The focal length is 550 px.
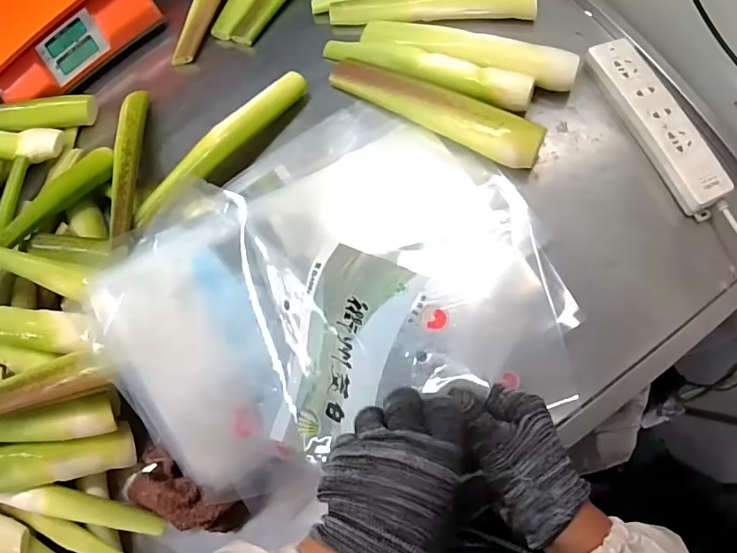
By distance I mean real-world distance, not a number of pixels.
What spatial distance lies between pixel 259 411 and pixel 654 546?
32.4cm

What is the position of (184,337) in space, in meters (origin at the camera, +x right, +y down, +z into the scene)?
(-0.157, 0.046, 0.443)

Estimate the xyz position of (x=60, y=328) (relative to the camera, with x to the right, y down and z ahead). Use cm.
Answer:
(-27.9, 3.4, 43.2)

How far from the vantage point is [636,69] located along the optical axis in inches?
19.89

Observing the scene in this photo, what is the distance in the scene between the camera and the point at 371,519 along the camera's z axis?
0.268 metres

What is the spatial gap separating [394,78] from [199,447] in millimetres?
399

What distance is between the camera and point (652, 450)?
1159 mm

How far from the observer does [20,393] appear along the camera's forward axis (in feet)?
1.316

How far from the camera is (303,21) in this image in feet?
2.007

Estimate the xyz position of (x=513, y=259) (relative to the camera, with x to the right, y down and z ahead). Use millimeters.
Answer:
(128, -17, 475)

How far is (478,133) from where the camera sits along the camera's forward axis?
500mm

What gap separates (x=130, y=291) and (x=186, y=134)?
232mm

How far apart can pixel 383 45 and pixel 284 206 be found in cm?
21.4

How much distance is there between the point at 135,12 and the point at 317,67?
0.907 feet

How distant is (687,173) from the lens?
0.465 meters

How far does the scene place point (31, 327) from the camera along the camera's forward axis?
0.435m

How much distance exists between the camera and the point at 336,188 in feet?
1.693
